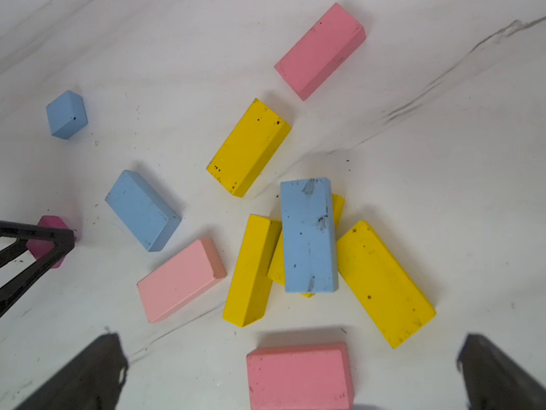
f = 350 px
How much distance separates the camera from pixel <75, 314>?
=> 304 millimeters
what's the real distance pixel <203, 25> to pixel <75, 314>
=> 246 millimeters
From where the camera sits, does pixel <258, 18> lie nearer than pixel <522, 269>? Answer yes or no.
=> no
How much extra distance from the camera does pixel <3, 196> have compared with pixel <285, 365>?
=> 136 millimeters
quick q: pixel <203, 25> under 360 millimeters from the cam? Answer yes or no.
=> yes
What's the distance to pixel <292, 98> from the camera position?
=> 249 millimeters
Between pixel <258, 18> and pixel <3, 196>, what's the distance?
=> 297 millimeters
